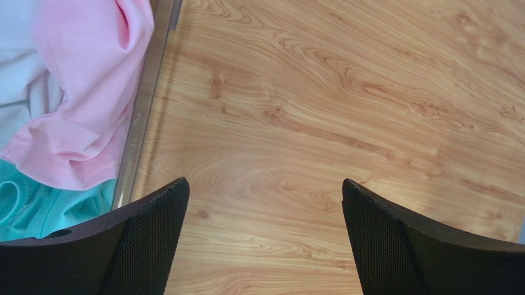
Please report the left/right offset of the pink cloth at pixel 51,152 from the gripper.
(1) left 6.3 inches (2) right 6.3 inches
(1)
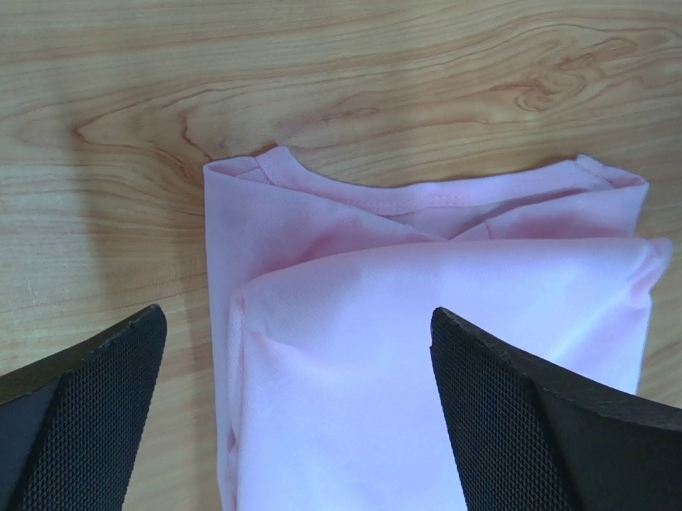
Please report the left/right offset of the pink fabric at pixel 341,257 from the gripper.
Right 0.7 inches.
